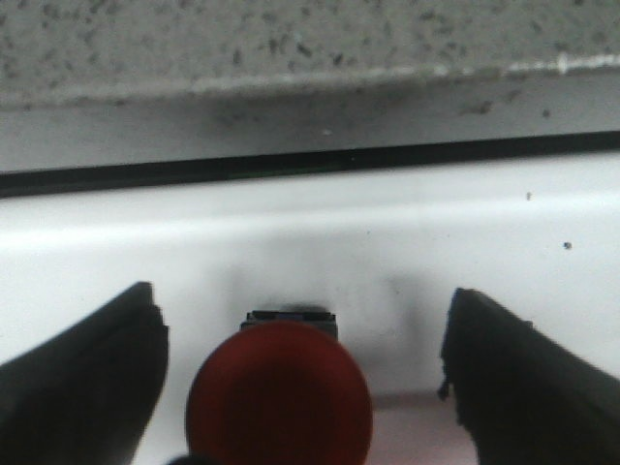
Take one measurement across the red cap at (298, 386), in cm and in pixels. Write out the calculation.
Real size ≈ 3.7 cm
Edges: (192, 386), (366, 386)
Size in the image = 366 − 192 = 174 px
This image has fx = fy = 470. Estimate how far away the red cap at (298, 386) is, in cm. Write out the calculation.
Distance = focal length × real size ÷ size in the image = 470 × 3.7 ÷ 174 = 10.0 cm
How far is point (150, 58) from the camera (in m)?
0.09
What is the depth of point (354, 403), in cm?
9.8
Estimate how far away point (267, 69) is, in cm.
8.6
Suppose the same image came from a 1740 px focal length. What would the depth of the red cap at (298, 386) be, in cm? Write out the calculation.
Distance = focal length × real size ÷ size in the image = 1740 × 3.7 ÷ 174 = 37.0 cm
